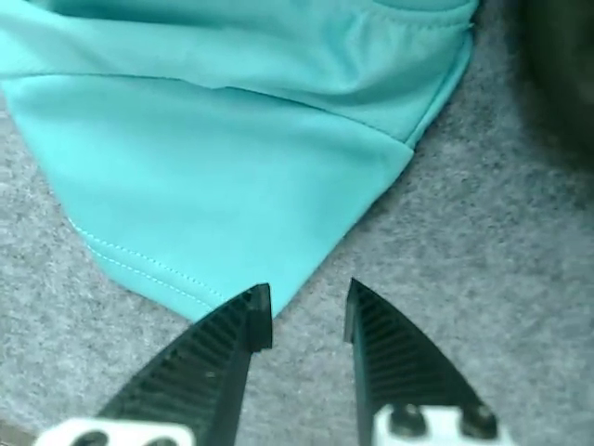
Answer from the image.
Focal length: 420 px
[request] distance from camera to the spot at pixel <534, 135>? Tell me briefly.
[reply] 139 mm, roughly.
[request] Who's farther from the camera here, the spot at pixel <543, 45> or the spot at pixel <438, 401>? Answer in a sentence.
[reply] The spot at pixel <543, 45> is the more distant one.
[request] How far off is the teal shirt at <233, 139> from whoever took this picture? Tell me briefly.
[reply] Somewhere near 143 mm.
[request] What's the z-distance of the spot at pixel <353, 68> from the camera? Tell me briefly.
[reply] Roughly 126 mm.
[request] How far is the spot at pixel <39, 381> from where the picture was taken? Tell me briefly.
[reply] Estimated at 193 mm.
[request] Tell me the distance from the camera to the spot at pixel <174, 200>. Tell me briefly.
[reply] About 151 mm.
